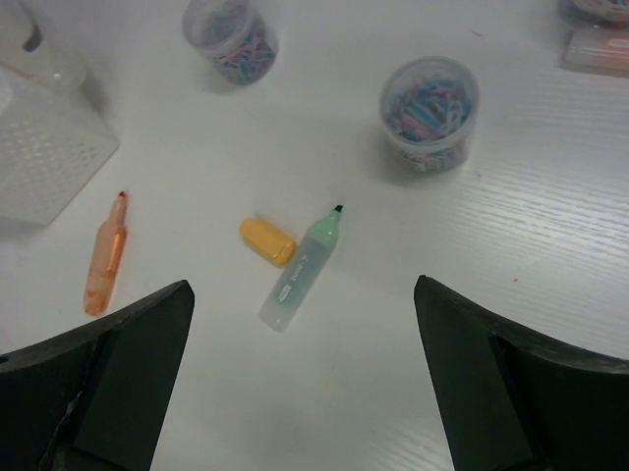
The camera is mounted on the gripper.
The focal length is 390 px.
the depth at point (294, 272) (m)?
around 0.290 meters
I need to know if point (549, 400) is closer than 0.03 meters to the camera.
no
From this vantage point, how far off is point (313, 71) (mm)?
around 326 millimeters
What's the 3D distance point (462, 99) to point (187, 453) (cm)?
around 32.8 centimeters
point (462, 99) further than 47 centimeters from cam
no
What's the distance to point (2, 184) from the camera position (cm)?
around 32.6 centimeters
